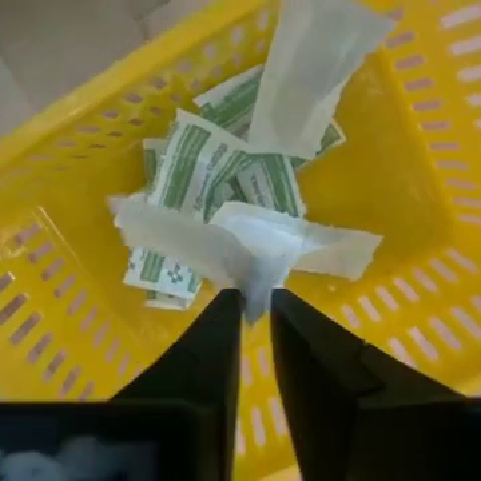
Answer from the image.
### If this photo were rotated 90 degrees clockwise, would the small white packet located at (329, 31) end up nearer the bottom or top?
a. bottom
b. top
a

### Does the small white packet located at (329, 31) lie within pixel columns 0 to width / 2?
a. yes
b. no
b

